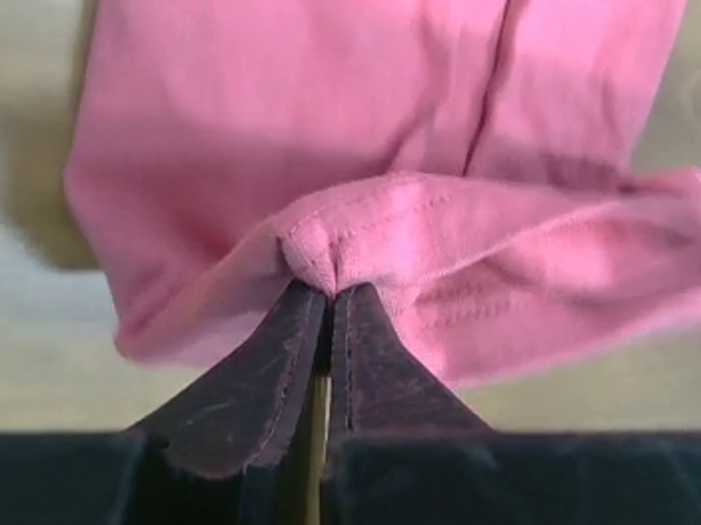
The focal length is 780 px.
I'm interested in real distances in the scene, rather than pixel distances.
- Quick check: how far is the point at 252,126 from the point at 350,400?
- 0.145m
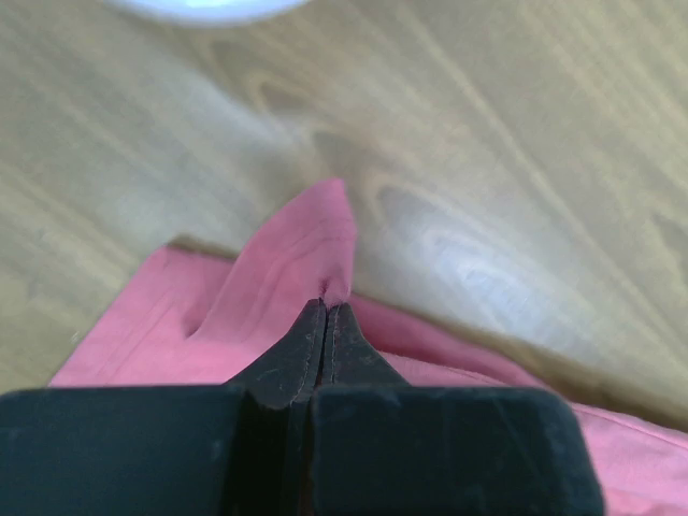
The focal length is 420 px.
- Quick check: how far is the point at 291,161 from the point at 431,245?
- 0.071m
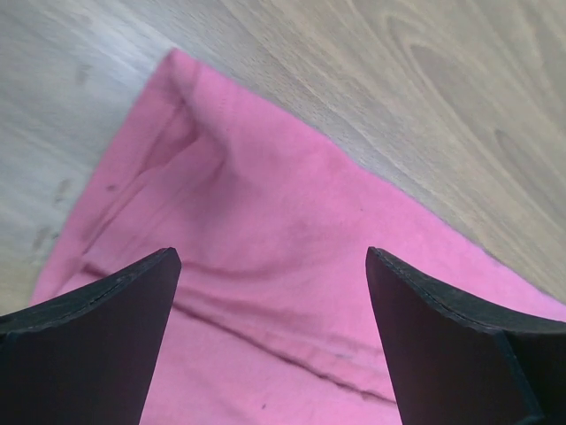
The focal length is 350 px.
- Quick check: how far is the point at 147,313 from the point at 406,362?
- 0.086m
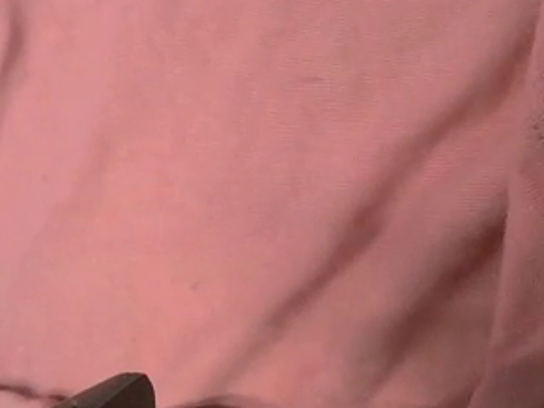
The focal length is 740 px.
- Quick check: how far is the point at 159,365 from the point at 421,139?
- 0.134m
